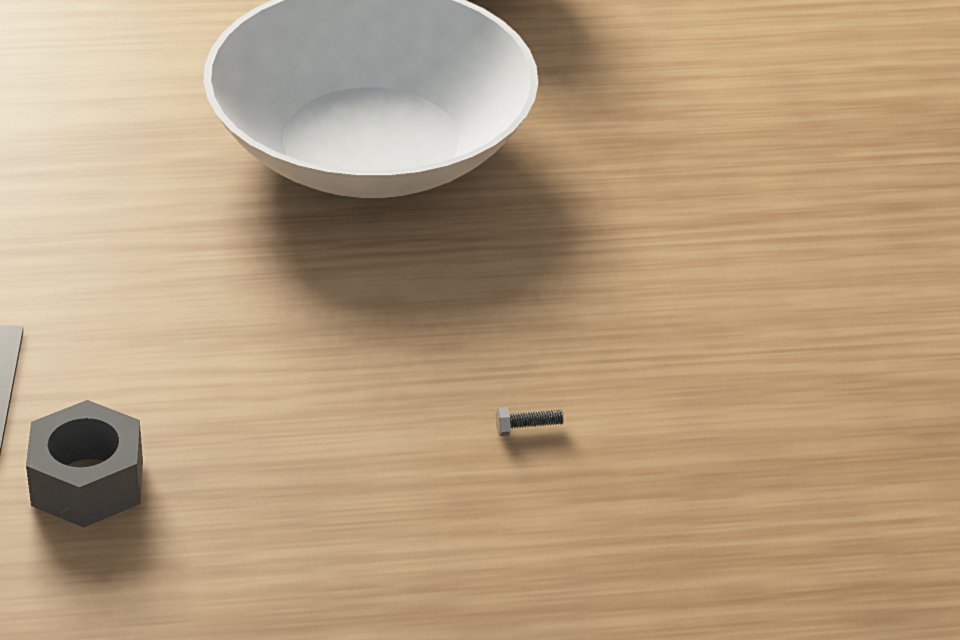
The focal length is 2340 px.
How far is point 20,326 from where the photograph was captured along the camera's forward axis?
896 millimetres

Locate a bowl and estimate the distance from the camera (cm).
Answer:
(370, 91), 101.9 cm

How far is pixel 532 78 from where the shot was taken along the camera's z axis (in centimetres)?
97.3

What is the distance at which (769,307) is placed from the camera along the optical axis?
92.5 centimetres

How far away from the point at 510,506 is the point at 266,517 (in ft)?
0.286

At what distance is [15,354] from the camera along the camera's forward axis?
884 millimetres

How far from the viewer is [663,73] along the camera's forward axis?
104.5 centimetres

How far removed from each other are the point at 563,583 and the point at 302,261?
0.650 feet

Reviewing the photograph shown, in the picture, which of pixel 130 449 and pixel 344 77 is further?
pixel 344 77

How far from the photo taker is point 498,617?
79.6 centimetres

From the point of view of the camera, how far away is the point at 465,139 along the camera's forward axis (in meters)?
0.992

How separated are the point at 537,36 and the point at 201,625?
37.9cm

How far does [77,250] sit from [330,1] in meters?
0.169

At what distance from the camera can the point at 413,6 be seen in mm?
1022

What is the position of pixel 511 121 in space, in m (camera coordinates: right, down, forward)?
(0.013, -0.082, 0.967)

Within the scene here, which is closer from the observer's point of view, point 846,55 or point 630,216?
point 630,216

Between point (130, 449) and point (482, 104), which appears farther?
point (482, 104)

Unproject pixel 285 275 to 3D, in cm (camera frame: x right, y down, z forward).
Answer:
(-7.7, -1.8, 92.9)
